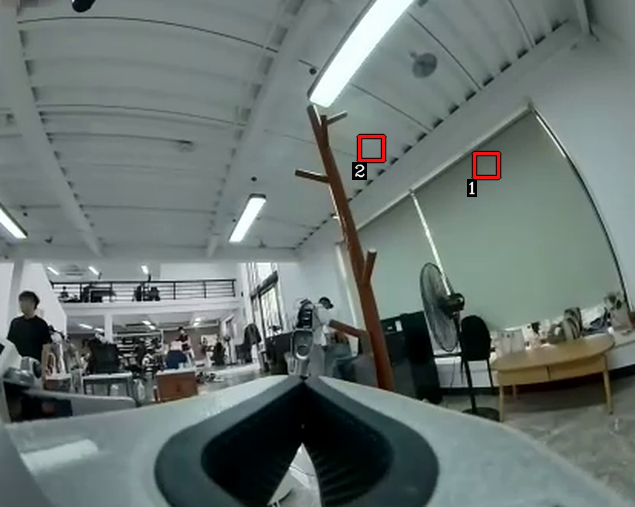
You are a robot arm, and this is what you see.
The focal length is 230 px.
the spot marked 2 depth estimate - 2.58 m.
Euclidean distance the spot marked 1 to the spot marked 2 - 1.32 m.
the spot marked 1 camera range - 2.19 m.
